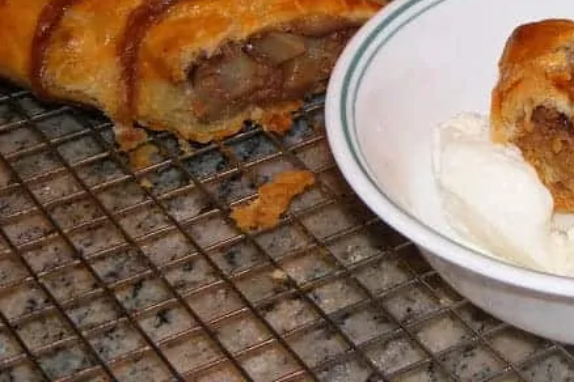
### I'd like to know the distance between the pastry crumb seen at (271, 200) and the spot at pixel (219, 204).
1.7cm

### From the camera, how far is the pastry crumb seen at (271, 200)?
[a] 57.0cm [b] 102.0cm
[a]

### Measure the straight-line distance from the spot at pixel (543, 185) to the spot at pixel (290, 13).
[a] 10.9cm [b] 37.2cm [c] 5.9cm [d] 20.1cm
[a]

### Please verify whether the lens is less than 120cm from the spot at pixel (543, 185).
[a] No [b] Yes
[b]

